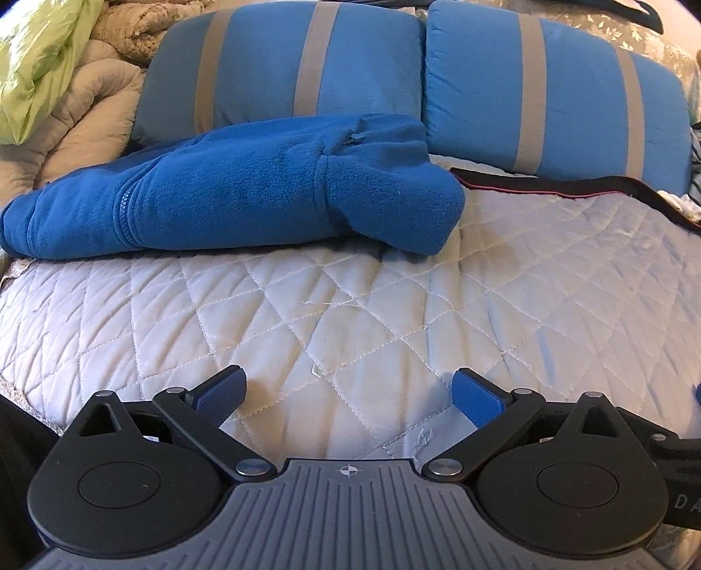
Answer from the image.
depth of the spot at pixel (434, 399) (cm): 13.5
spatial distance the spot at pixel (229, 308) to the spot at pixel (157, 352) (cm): 5.0
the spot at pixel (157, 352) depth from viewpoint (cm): 15.2
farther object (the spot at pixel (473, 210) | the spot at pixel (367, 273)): spot at pixel (473, 210)
